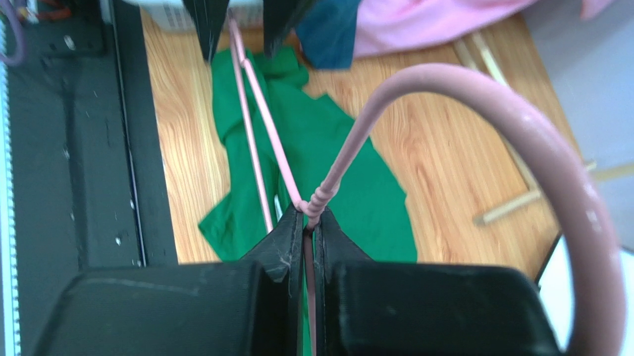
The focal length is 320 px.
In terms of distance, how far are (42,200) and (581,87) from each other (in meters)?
0.838

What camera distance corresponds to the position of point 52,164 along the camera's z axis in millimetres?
369

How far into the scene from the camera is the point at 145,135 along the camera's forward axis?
41.0 cm

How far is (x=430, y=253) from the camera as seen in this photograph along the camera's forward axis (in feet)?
1.516

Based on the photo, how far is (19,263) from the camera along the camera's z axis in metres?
0.338

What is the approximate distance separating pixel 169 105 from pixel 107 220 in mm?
164

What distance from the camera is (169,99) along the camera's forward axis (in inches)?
16.82

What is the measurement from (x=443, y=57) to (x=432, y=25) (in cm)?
10.0

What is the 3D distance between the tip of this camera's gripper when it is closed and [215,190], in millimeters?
291

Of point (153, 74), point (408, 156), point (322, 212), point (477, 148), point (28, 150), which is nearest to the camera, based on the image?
point (322, 212)

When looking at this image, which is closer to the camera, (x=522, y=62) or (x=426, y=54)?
(x=426, y=54)

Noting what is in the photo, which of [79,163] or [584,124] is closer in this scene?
[79,163]

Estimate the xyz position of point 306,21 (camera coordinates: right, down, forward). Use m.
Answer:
(-0.008, -0.207, 0.422)

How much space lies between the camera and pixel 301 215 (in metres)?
0.127

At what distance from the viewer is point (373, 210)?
1.305 feet

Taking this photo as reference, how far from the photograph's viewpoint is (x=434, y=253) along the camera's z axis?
0.463 meters

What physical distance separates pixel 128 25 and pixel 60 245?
303mm

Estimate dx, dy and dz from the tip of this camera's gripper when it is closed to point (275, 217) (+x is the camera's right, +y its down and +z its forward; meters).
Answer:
(-0.043, 0.031, 0.226)

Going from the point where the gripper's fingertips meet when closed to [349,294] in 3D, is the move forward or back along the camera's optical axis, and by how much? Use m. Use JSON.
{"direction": "back", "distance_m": 0.115}

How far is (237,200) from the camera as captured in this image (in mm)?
394

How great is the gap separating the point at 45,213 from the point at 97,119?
12.4cm

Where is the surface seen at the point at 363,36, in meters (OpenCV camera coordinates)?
(0.077, -0.212, 0.478)

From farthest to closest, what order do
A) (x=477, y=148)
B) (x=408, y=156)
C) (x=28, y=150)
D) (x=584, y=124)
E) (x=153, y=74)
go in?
(x=584, y=124) > (x=477, y=148) > (x=408, y=156) > (x=153, y=74) > (x=28, y=150)

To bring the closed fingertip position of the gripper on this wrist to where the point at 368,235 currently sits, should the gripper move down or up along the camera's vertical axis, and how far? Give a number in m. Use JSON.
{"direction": "down", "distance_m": 0.054}

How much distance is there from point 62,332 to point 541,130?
0.061 meters

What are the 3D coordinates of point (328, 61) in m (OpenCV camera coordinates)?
(0.023, -0.175, 0.482)

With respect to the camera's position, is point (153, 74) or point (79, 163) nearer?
point (79, 163)
